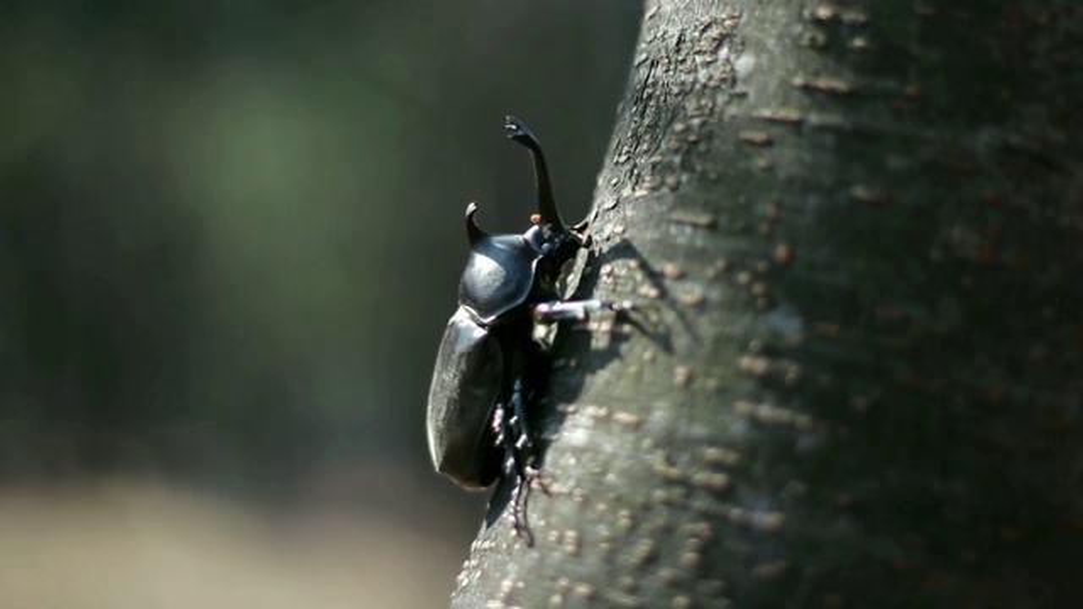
- longest side of the rhinoceros beetle seen at (503, 344): 6.3 cm
- the rhinoceros beetle seen at (503, 344) range from camera: 34.9 cm
